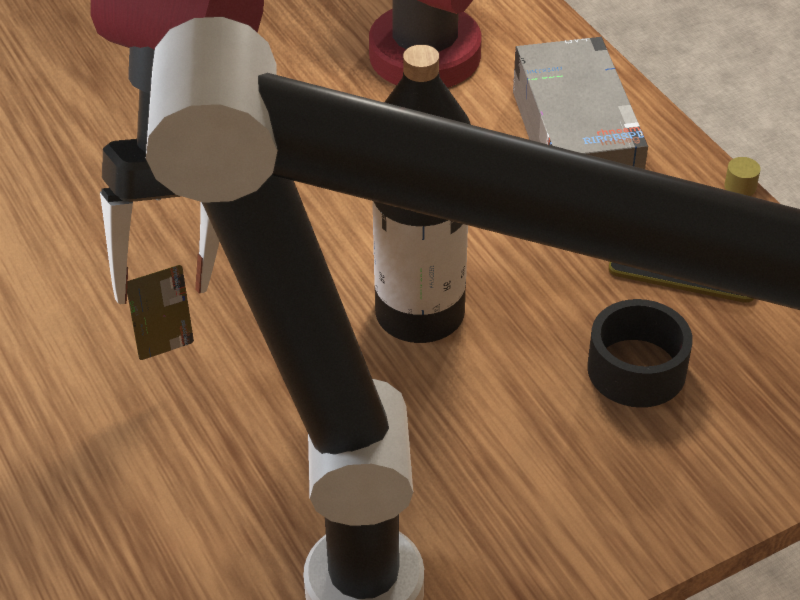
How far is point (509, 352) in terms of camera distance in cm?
152.3

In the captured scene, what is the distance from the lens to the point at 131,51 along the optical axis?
131.3 cm

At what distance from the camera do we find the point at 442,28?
1767 mm

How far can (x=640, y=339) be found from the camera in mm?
1531

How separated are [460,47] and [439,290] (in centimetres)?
41.5

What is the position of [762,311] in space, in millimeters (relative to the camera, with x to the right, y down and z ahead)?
(354, 11, 1558)

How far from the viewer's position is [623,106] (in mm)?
1672

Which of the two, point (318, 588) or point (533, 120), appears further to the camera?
point (533, 120)

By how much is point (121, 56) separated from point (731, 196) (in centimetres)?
106.3

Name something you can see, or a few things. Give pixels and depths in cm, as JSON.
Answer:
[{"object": "cylinder", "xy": [742, 176], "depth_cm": 165.3}]

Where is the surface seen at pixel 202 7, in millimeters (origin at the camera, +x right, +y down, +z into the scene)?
(-154, -228, 1245)

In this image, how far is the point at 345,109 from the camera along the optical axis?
930 millimetres

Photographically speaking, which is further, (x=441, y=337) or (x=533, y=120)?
(x=533, y=120)

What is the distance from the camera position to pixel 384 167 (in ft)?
3.039

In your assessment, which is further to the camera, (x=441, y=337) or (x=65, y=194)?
(x=65, y=194)

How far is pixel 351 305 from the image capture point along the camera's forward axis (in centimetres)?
156.7

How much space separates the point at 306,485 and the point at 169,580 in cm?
15.0

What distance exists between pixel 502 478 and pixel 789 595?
3.384 feet
